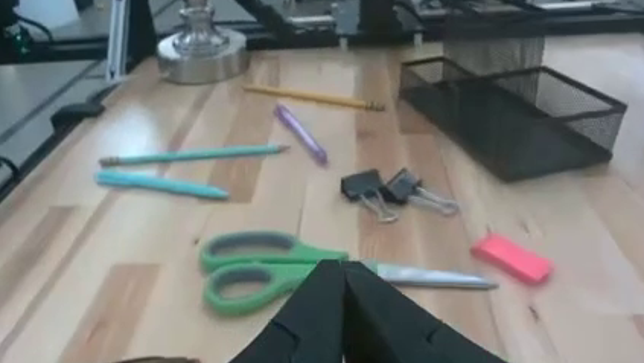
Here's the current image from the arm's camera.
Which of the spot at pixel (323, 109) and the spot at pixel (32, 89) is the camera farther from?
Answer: spot at pixel (32, 89)
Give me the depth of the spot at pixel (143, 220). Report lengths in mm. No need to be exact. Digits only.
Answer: 392
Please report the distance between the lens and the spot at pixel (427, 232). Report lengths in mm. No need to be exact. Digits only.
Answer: 366
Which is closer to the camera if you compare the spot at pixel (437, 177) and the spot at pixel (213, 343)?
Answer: spot at pixel (213, 343)
